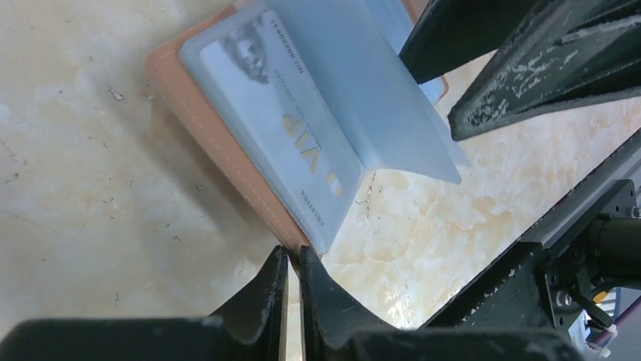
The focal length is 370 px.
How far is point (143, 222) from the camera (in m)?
0.142
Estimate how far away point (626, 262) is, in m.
0.307
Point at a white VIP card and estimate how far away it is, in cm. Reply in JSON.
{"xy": [240, 58], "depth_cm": 13.0}
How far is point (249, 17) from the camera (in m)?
0.136
